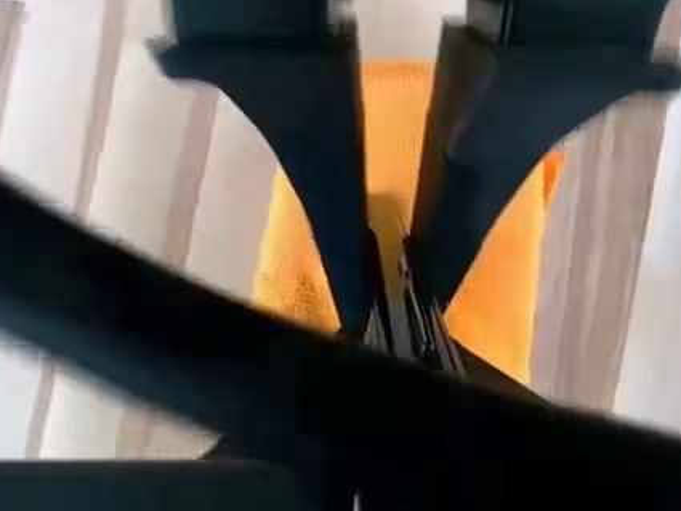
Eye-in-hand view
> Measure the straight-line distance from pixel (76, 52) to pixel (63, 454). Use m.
0.17 meters.
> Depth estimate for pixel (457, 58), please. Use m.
0.09 meters.
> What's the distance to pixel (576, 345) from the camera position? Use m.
0.21 meters.
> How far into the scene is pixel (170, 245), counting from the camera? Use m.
0.22 meters.
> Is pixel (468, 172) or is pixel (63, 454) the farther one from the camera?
Pixel (63, 454).
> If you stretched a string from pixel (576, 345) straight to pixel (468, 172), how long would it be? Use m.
0.14 meters.
